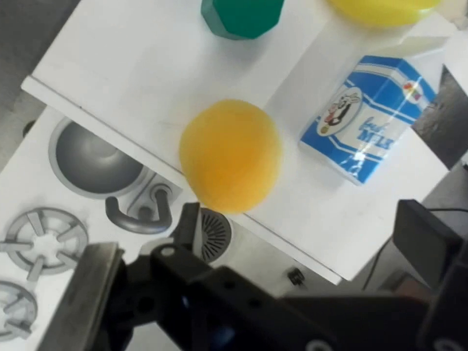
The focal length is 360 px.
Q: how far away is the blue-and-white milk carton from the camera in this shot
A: About 0.221 metres.
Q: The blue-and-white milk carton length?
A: About 0.109 metres.
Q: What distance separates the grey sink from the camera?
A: About 0.630 metres.
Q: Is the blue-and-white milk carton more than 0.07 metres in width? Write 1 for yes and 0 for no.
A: 0
